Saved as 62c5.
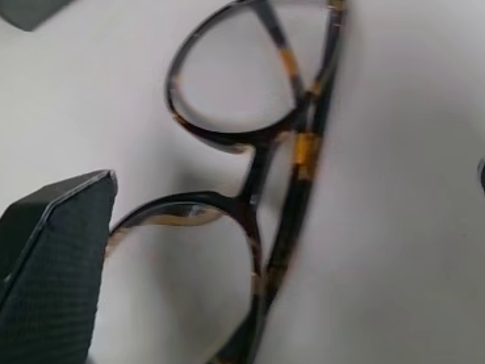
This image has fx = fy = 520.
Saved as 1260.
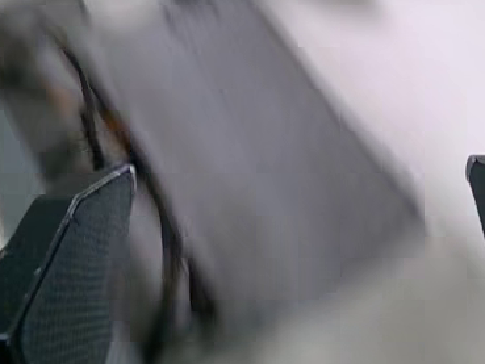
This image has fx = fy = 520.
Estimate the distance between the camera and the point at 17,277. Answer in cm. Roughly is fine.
6cm

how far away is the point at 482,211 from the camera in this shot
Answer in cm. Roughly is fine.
10cm

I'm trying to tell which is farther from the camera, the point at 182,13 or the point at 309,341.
the point at 182,13

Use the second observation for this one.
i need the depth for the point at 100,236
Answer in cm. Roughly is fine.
8cm

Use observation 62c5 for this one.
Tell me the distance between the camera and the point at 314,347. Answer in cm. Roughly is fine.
12cm

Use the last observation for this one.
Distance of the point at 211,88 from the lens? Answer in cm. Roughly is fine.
21cm

